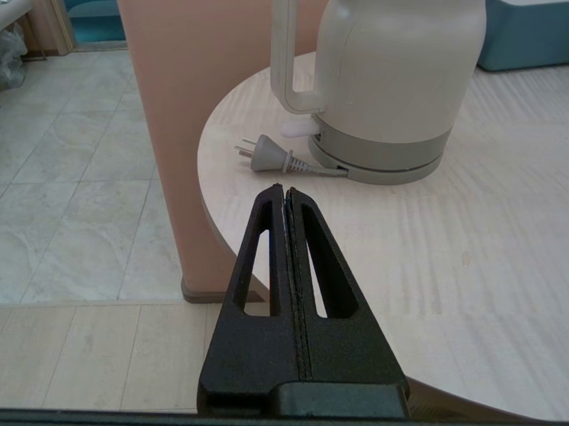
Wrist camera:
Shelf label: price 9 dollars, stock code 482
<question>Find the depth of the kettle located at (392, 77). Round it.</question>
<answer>Roughly 13 inches.</answer>
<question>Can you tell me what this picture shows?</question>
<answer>A black gripper reaches over a pale, rounded tabletop towards a cream electric appliance with a grey base and an unplugged cord, with a tiled floor off to the left.</answer>
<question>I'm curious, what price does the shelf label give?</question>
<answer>The shelf label gives a price of 9 dollars.</answer>
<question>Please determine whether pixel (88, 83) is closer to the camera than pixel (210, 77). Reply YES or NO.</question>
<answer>NO.</answer>
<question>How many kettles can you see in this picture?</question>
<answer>There is one kettle.</answer>
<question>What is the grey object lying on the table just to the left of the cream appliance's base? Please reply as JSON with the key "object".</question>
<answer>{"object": "power plug"}</answer>
